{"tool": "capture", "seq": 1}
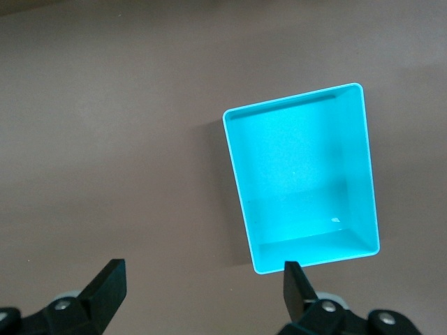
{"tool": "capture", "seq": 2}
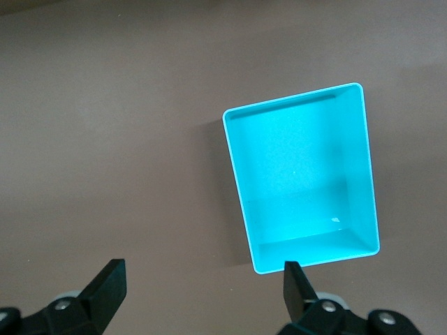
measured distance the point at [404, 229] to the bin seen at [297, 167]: 27.7 centimeters
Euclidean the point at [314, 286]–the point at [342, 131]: 35.8 centimeters
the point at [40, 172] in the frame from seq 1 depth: 60.6 centimeters
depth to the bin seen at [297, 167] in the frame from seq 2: 57.6 centimeters
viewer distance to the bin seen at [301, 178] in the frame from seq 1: 58.0 centimeters
